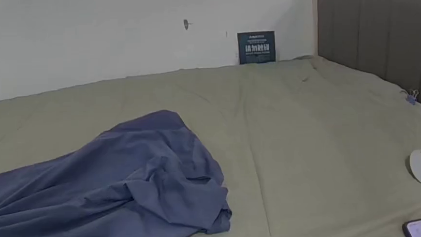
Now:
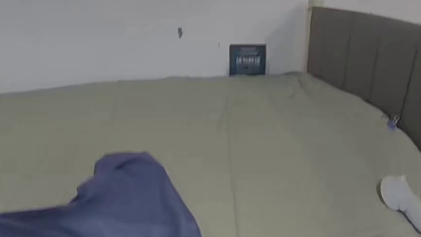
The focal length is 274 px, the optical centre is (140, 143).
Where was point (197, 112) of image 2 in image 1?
[211, 101]
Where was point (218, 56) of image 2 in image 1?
[226, 45]
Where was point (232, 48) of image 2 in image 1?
[240, 36]
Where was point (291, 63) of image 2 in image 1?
[301, 47]
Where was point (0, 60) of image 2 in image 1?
[5, 65]
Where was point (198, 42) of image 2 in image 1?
[205, 33]
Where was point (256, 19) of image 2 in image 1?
[262, 6]
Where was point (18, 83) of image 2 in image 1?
[25, 87]
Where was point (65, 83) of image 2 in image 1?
[73, 84]
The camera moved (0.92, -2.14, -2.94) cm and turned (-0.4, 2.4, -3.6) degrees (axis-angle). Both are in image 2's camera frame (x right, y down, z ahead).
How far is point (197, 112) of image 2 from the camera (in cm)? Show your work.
In image 1: (211, 101)
Lens distortion: small
Without the rotation = (211, 101) rotated by (0.4, -2.4, 3.6) degrees = (201, 104)
Shift in y = 104 - 112 = -8 px, too small to triangulate
Depth ≈ 76.1 cm
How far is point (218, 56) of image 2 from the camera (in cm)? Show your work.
In image 1: (226, 45)
Lens distortion: too large to triangulate
Depth ≈ 116.7 cm
